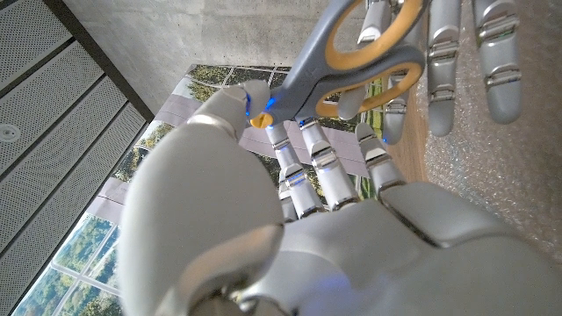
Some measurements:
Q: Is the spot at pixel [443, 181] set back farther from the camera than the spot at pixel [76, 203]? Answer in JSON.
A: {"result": false}
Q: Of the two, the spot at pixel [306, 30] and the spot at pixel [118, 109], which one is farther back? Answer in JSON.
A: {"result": "spot at pixel [118, 109]"}
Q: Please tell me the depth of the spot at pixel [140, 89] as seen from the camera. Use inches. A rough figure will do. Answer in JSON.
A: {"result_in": 55}
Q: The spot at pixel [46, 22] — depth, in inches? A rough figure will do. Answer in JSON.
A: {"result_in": 37}
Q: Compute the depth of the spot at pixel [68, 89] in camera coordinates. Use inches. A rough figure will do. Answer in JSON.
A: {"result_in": 42}
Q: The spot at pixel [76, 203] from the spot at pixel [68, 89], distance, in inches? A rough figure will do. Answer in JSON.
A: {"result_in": 24}
